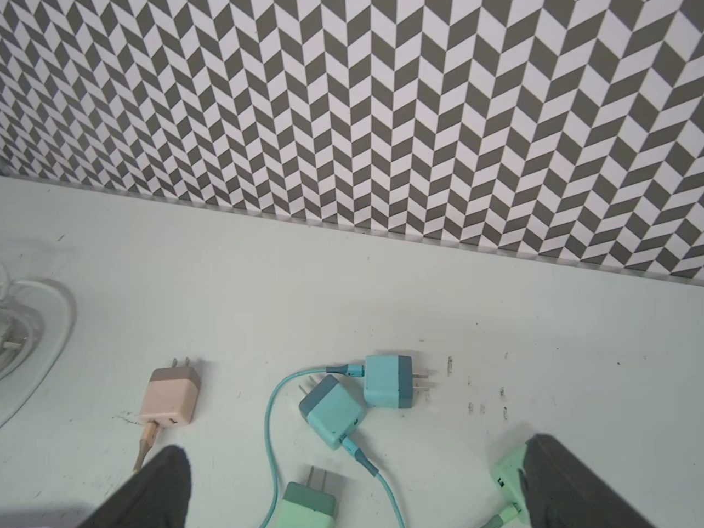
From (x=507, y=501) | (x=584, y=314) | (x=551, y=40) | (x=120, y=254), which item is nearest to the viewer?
(x=507, y=501)

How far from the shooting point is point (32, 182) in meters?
0.63

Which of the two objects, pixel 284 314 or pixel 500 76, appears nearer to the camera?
pixel 500 76

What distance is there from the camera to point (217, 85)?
1.458 ft

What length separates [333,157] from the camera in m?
0.47

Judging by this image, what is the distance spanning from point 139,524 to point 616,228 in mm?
500

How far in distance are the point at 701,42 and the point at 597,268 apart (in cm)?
24.2

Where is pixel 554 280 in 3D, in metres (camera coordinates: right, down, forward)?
(0.238, 0.018, 0.442)

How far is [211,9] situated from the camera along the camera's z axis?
38.4 cm

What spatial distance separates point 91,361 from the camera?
39.1 centimetres

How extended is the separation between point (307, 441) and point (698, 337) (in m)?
0.41

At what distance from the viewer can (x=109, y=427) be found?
34.4cm

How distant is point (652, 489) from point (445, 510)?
16.6 centimetres

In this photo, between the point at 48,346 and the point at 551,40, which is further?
the point at 48,346

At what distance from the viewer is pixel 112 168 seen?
0.59 m

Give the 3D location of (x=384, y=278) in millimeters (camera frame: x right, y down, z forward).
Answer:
(41, 17, 450)

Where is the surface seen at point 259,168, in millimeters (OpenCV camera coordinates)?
(-128, -126, 510)

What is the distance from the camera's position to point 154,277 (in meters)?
0.47

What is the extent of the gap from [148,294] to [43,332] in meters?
0.12

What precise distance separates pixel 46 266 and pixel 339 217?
1.343 feet

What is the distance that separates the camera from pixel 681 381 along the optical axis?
0.36m

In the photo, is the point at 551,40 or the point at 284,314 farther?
the point at 284,314

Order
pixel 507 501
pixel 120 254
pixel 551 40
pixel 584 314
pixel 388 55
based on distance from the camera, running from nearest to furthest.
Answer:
pixel 507 501 < pixel 551 40 < pixel 388 55 < pixel 584 314 < pixel 120 254
